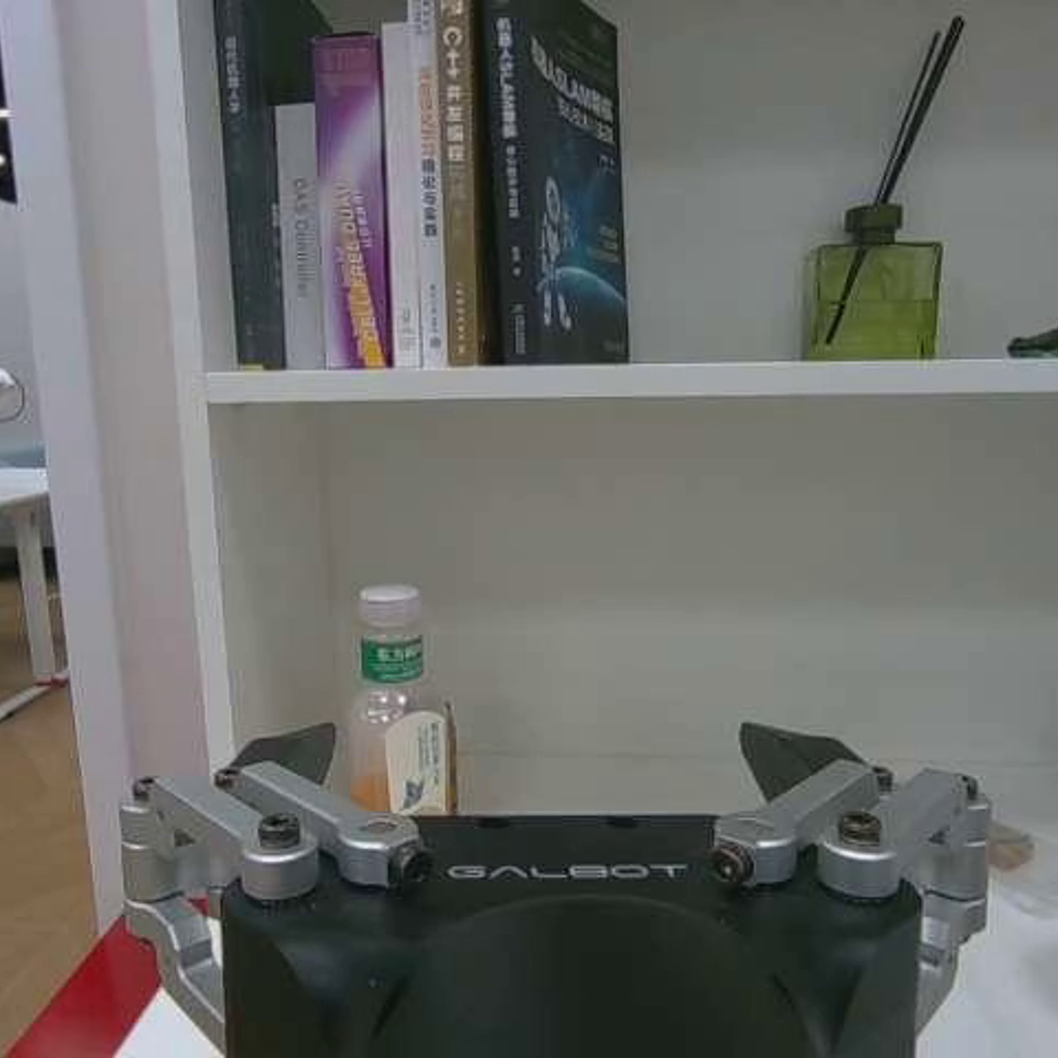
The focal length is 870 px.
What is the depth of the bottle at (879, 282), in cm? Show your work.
True size ≈ 9.5 cm
Opposite edges: (809, 280), (939, 284)
Apparent size = √((939 - 809)² + (284 - 280)²) = 130 px
Distance from the camera = focal length × true size / apparent size = 870 × 9.5 / 130 = 63.6 cm
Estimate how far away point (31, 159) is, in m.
0.696
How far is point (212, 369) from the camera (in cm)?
51.7
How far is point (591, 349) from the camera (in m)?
0.621
